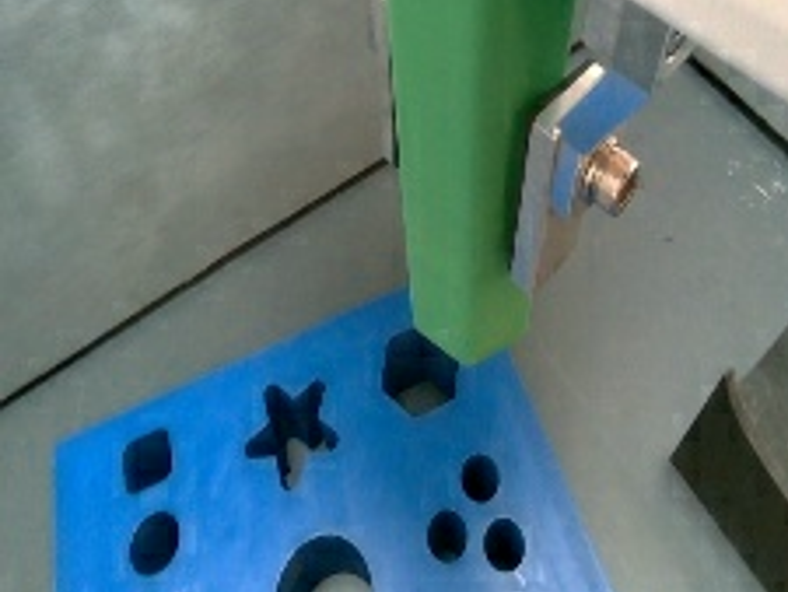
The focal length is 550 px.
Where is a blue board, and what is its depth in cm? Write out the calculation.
Position in the image: (180, 530)
Edge pixels: (57, 521), (576, 521)
Apparent size = 576 − 57 = 519 px
Physical size ≈ 24.3 cm
Distance = focal length × physical size ÷ apparent size = 550 × 24.3 ÷ 519 = 25.8 cm
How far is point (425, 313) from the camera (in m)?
0.169
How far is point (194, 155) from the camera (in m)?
0.362
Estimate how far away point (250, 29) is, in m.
0.368
